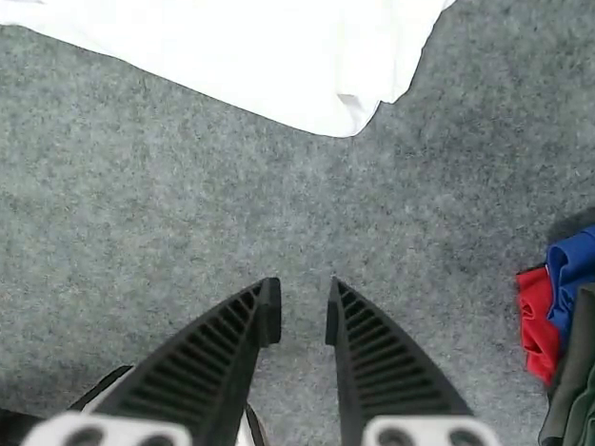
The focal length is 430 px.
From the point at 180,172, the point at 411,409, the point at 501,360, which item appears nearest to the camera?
the point at 411,409

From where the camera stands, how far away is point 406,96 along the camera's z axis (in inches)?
8.33

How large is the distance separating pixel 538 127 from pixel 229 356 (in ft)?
0.646

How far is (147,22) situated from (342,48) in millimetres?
91

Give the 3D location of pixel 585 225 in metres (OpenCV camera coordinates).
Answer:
(0.158, 0.002, 0.232)

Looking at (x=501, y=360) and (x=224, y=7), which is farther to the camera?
(x=501, y=360)

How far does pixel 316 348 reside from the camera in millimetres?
257

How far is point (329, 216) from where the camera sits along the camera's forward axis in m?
0.232

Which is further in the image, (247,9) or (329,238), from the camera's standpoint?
(329,238)

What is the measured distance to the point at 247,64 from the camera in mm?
207

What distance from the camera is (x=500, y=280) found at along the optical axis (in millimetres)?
244

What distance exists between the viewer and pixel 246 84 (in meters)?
0.209

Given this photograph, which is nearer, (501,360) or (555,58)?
(555,58)

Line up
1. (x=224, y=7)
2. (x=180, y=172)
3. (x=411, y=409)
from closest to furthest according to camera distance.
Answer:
(x=411, y=409), (x=224, y=7), (x=180, y=172)

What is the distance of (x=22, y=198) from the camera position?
227 millimetres

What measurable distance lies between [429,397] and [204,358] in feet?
0.160

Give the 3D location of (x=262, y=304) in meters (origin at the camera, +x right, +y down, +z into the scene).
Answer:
(-0.010, 0.023, 0.120)

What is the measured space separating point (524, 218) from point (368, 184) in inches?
3.44

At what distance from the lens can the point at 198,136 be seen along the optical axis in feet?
0.717

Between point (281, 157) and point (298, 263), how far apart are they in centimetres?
6.1

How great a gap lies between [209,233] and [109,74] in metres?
0.092

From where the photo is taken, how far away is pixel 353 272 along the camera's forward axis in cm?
24.3

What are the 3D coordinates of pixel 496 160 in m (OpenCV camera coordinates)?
(0.103, -0.033, 0.221)
